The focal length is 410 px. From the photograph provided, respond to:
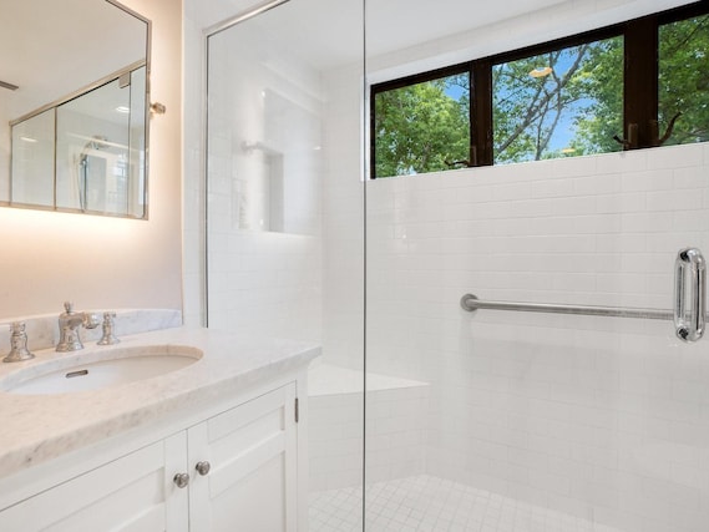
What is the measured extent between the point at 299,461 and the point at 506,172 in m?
1.57

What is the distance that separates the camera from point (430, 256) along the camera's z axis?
2124 millimetres

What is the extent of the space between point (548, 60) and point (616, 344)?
134 cm

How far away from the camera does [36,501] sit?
0.53 metres

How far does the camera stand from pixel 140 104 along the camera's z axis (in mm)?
1361

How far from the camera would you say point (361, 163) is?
220 cm

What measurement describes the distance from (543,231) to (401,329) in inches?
32.9

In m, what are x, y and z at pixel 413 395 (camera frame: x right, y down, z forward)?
(0.29, 0.65, 2.07)

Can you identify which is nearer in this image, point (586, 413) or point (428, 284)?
point (586, 413)

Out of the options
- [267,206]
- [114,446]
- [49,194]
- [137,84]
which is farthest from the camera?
[267,206]

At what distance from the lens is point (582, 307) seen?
1.80m

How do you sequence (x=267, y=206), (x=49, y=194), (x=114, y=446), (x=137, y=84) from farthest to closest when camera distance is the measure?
(x=267, y=206), (x=137, y=84), (x=49, y=194), (x=114, y=446)

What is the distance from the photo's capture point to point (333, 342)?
2.26 meters

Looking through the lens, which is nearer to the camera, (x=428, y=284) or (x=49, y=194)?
(x=49, y=194)

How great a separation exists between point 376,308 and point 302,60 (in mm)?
1388

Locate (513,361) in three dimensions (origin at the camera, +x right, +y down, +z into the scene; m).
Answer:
(0.74, 0.45, 1.93)

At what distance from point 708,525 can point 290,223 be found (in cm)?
214

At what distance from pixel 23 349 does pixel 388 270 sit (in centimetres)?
159

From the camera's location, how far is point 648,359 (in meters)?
1.68

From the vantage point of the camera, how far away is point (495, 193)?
1.98 m

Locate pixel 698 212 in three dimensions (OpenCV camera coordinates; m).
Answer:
(1.30, -0.20, 1.60)

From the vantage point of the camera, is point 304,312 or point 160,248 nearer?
point 160,248

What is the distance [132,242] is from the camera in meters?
1.33
